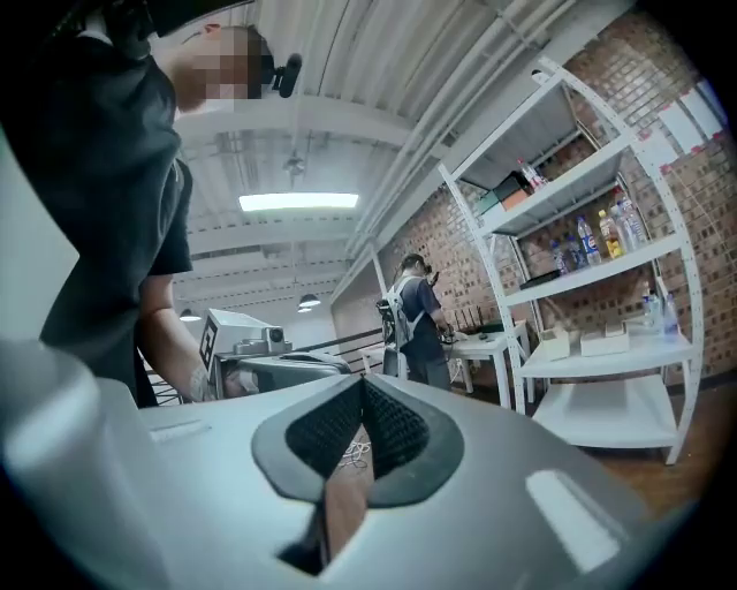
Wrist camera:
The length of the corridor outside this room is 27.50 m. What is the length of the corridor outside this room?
It is 27.50 m.

What's the distance to the spot at <464, 307> from the camera position? Answer in a sentence.
The scene depth at the spot at <464, 307> is 1.9 meters.

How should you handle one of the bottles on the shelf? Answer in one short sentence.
Grip it gently around the middle and keep it upright.

Is distance camera to the backpack seen at <400, 322> smaller than 2.8 meters? Yes or no?
yes

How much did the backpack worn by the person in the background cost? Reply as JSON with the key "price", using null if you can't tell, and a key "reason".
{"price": null, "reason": "The photo doesn't show what the backpack cost, so I can't tell."}

Need depth of the spot at <524, 258> from the camera. Answer in a sentence.
In camera coordinates, the spot at <524, 258> has a depth of 1.3 meters.

Which object, the spot at <419, 378> or the spot at <461, 259>, has more distance to the camera? Answer in a sentence.
For the spot at <419, 378> versus the spot at <461, 259>, the deeper object is the spot at <461, 259>.

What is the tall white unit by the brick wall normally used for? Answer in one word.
Storage

